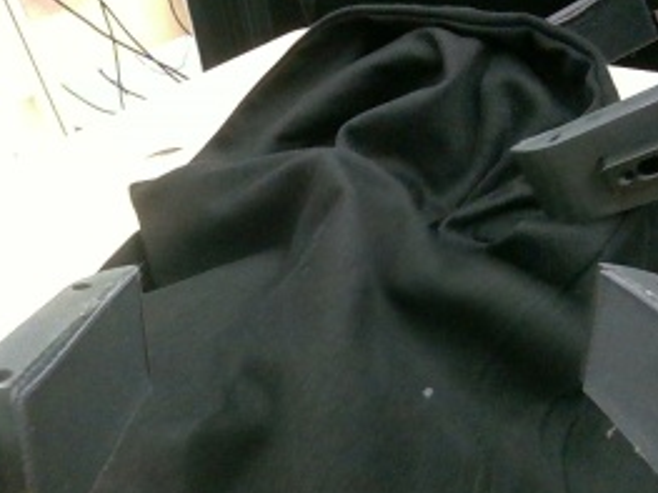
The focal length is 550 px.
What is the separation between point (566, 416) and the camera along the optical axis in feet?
0.375

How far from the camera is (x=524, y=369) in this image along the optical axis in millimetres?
120

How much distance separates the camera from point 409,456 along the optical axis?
0.321 feet

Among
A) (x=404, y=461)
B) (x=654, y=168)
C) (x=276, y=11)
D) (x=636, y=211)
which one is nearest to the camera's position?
(x=404, y=461)

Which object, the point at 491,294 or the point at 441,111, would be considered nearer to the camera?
the point at 491,294

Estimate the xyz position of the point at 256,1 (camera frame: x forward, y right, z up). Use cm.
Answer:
(132.4, -17.7, 59.7)

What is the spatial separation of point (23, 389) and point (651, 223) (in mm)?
149

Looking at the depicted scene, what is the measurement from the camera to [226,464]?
0.349 ft

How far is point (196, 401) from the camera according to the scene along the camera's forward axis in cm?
11.6

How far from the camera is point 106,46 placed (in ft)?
5.042

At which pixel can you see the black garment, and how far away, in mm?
(356, 279), 116 mm

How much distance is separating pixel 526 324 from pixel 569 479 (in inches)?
1.29

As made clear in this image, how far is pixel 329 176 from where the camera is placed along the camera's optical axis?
13.8 centimetres

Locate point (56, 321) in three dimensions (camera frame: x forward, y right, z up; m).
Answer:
(0.075, -0.038, -0.010)

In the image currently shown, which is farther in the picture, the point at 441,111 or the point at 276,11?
the point at 276,11

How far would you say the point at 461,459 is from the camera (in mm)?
100

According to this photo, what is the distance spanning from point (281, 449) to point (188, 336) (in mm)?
45

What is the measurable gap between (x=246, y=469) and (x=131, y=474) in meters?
0.028
